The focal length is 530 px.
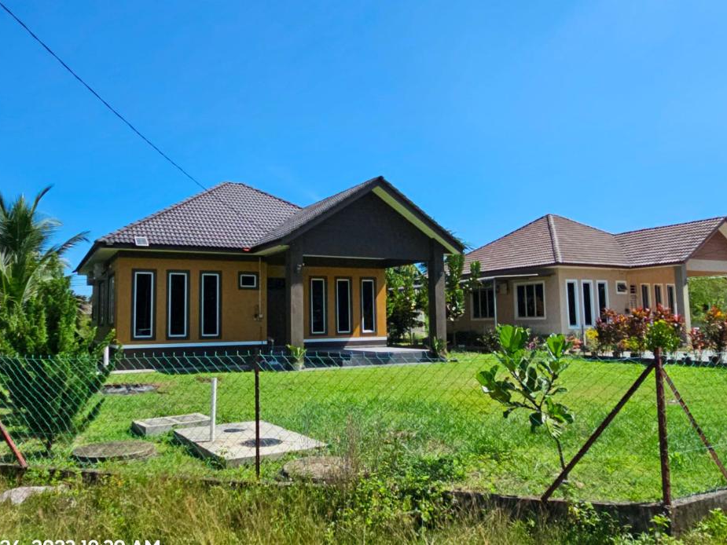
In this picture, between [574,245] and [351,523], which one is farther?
[574,245]

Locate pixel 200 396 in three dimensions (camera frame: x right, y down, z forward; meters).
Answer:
(-3.19, 2.44, 10.28)

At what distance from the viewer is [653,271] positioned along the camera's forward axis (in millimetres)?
23577

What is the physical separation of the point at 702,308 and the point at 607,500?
30.0 meters

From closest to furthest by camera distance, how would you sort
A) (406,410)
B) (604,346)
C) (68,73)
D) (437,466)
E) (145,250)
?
(437,466)
(406,410)
(68,73)
(145,250)
(604,346)

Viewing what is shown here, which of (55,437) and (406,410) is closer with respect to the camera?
(55,437)

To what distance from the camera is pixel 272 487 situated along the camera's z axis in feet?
14.4

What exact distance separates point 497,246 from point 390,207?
450 inches

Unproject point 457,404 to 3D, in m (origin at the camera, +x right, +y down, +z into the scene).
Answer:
(1.54, 2.18, 8.78)

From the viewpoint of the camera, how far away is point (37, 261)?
20216 mm

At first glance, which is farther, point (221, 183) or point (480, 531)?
point (221, 183)

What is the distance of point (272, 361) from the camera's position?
15.2 m

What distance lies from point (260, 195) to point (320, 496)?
1778 cm

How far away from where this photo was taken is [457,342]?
2392 centimetres

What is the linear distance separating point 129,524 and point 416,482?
2.24 metres

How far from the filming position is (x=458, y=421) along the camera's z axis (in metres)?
7.15

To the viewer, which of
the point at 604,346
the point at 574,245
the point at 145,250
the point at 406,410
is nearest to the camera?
the point at 406,410

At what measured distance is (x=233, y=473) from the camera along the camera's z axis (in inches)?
202

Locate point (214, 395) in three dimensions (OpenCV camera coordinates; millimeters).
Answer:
(-1800, 1488, 6363)

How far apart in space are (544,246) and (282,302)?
11741mm

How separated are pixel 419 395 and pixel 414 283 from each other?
18.5 m

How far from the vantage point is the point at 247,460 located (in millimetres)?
5547

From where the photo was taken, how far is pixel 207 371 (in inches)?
553
